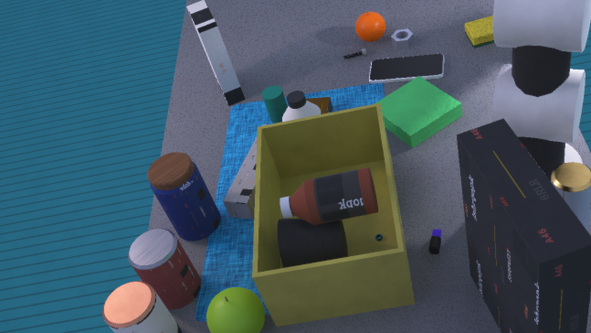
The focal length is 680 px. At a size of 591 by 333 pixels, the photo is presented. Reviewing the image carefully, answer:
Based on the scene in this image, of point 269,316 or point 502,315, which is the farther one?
point 269,316

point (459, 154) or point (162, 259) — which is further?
point (162, 259)

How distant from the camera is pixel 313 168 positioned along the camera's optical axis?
3.816ft

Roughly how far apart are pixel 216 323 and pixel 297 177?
33.4 centimetres

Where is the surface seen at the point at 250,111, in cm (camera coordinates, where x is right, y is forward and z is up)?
(-8.6, 133.8, 10.7)

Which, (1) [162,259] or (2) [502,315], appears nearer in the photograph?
(2) [502,315]

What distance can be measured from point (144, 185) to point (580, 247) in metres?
1.978

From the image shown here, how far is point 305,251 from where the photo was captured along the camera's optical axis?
38.02 inches

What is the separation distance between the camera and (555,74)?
87.1cm

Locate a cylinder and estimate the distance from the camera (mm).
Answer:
(274,102), 1256 mm

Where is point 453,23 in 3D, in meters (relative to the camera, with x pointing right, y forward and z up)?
(0.321, 1.384, 0.291)

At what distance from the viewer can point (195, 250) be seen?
43.92 inches

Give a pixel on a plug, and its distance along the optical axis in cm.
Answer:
(435,241), 98.5 cm

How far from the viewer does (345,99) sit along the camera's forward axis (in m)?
1.294

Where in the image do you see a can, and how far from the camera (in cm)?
(165, 267), 97.2 cm

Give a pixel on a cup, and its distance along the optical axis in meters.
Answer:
[310,241], 0.966 meters

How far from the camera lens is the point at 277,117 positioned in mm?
1280

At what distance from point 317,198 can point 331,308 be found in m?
0.154

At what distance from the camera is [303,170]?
1166 millimetres

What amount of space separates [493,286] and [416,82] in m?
0.501

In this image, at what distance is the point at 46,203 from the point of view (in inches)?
98.12
